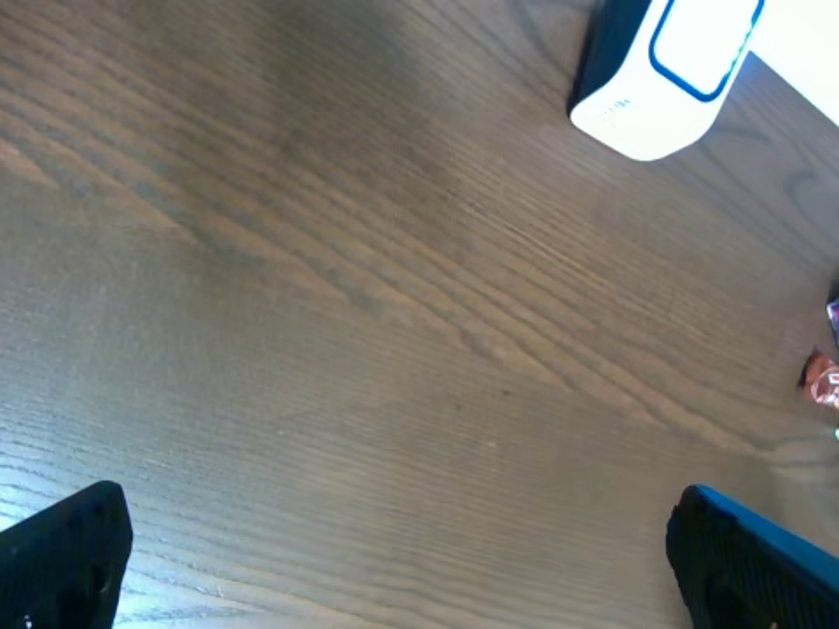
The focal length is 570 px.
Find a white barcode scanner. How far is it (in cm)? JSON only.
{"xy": [668, 44], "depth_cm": 35.4}
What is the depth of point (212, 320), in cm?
30.5
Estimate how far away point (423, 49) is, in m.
0.359
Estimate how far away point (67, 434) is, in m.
0.275
